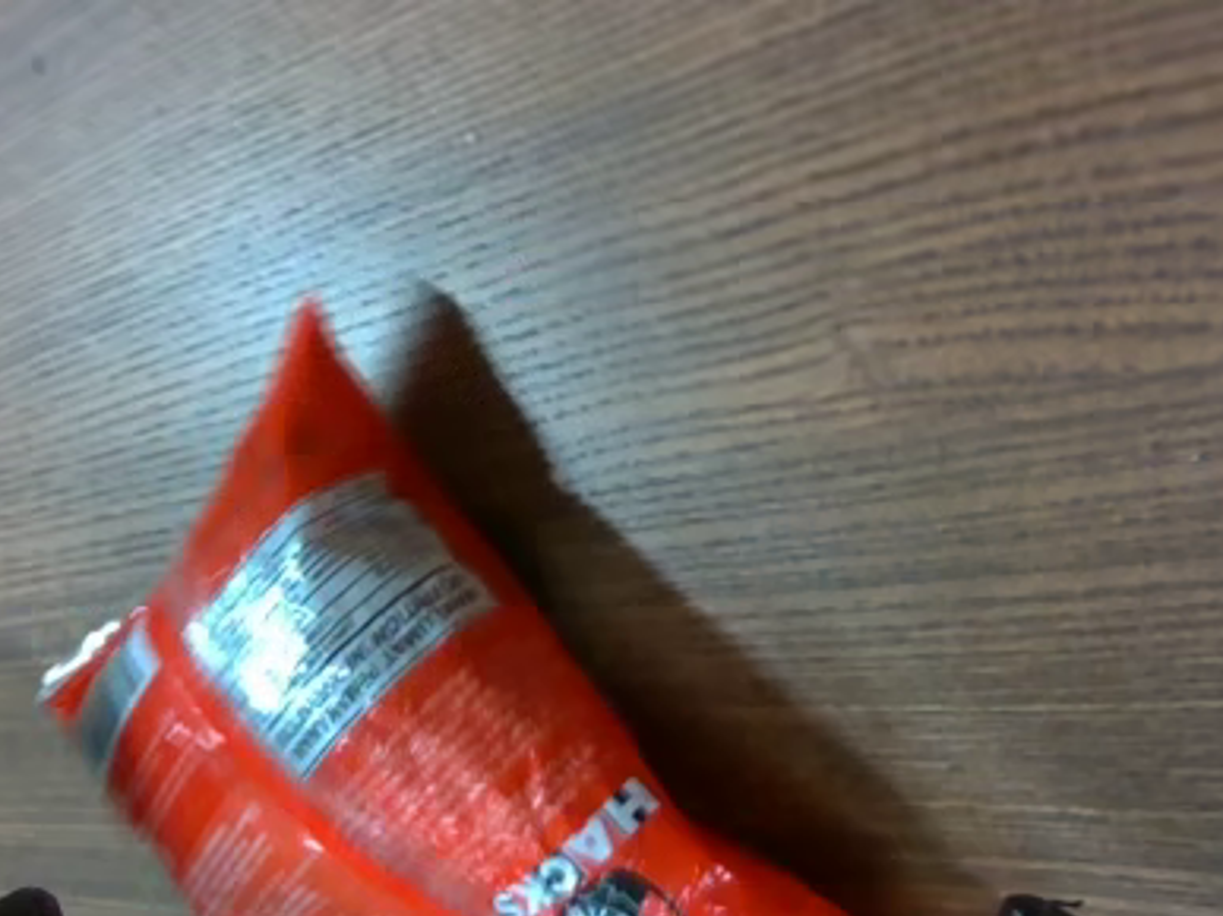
> Before I do anything, I need to know how wide the white printed label seen at (352,595) is. Give it in centimetres. Tell me briefly.
Looks like 4.0 centimetres.
> What's the depth of the white printed label seen at (352,595) in this frame in centimetres? Tell me briefly.
It's roughly 15.4 centimetres from the lens.
